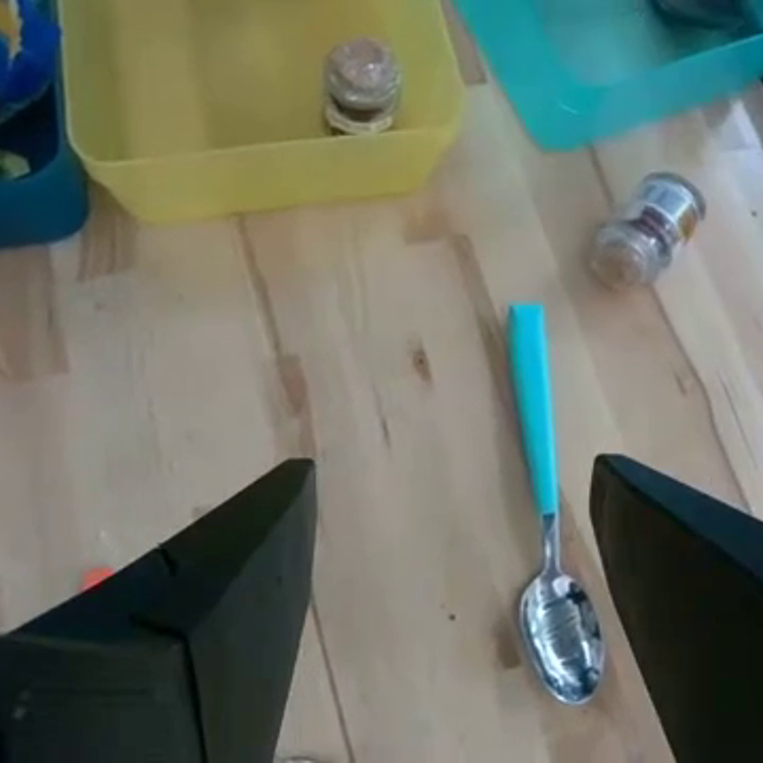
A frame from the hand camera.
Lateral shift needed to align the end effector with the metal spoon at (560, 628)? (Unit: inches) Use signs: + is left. -2.4
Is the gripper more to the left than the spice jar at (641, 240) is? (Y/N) Y
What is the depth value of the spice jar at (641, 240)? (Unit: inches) 14.2
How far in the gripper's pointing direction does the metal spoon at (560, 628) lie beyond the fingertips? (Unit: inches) 6.2
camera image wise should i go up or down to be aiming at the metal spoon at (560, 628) down
